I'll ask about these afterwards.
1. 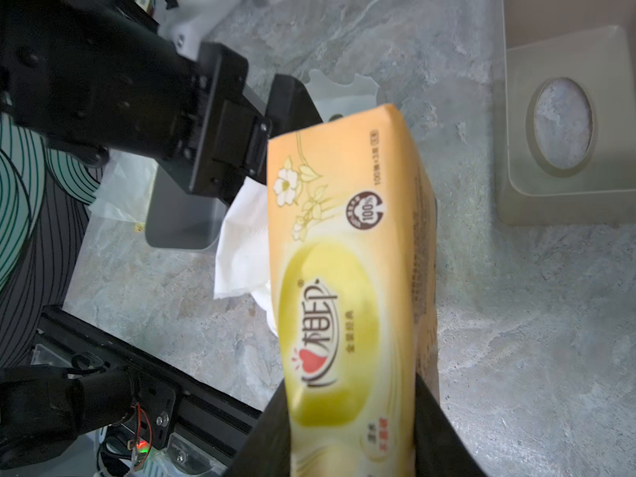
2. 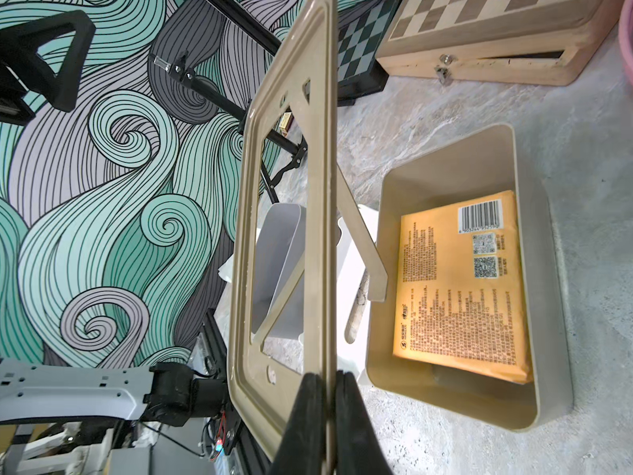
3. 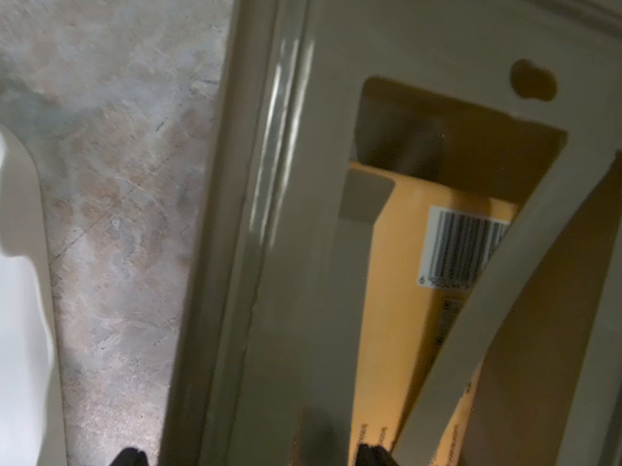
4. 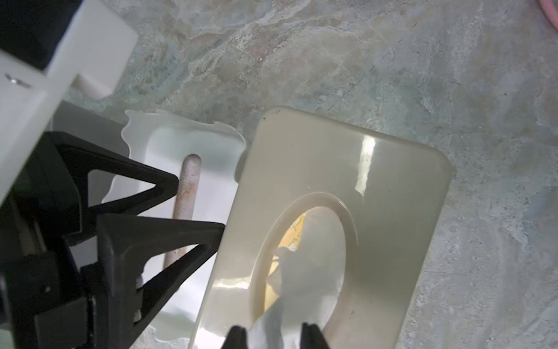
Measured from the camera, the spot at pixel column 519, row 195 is 0.209 metres away.
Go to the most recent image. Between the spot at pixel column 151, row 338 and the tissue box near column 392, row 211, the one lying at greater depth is the spot at pixel column 151, row 338.
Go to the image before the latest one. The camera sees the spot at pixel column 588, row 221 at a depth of 0.105 metres.
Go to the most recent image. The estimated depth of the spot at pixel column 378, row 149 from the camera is 0.145 metres.
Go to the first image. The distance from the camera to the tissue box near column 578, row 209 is 0.175 metres.
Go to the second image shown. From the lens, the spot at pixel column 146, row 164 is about 0.672 metres away.
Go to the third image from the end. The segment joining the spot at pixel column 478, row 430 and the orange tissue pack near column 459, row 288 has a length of 0.115 metres.
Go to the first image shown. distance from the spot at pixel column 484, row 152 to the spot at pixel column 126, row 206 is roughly 0.416 metres
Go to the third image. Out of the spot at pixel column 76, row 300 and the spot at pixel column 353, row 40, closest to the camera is the spot at pixel column 353, row 40.
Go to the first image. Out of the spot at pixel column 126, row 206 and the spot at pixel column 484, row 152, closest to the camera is the spot at pixel column 484, row 152.
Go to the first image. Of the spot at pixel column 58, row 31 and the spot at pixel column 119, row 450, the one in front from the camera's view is the spot at pixel column 58, row 31.
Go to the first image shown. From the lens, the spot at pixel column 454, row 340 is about 0.233 metres away.
